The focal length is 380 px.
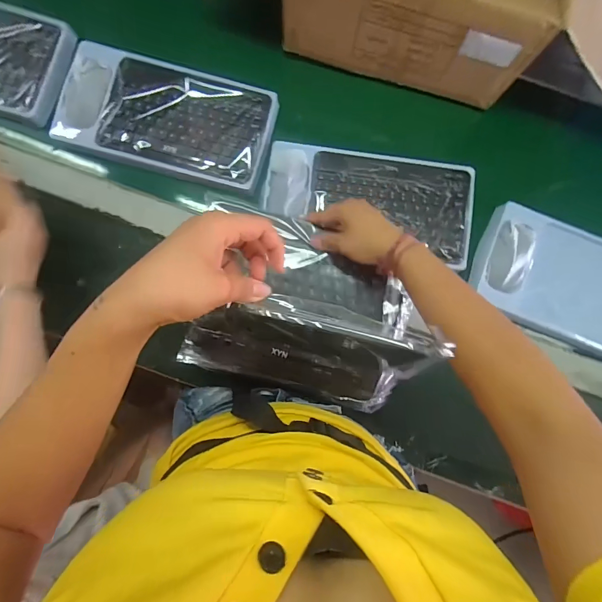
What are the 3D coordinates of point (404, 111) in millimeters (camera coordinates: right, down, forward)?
(260, -477, 948)

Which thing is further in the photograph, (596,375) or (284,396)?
(596,375)

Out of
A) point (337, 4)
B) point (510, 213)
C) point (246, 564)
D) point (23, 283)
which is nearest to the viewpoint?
point (246, 564)

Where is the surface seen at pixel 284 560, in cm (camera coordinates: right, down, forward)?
(-0.7, 11.0, 15.9)

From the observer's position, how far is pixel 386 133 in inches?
38.06

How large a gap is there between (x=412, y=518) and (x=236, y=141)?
0.566 metres

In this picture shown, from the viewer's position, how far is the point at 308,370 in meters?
0.482

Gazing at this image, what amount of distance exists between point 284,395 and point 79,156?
0.513 m

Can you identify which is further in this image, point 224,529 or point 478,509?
point 478,509

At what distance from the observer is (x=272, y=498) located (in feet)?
0.602

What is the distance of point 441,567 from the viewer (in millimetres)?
155

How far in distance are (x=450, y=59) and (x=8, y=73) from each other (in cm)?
70.8

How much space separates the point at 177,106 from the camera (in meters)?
0.603

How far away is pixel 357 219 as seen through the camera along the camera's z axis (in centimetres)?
43.2

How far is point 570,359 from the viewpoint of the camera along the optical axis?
596mm

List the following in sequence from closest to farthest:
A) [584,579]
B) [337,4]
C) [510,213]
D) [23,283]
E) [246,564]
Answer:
[246,564] → [584,579] → [23,283] → [337,4] → [510,213]

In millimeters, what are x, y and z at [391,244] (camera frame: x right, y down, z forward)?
(99, -61, 412)

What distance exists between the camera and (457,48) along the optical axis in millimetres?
530

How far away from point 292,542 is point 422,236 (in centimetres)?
51.1

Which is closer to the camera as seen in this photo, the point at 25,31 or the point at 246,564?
the point at 246,564

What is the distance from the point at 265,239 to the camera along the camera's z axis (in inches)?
11.25

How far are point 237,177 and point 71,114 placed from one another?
293 millimetres

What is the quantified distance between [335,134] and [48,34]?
610 millimetres
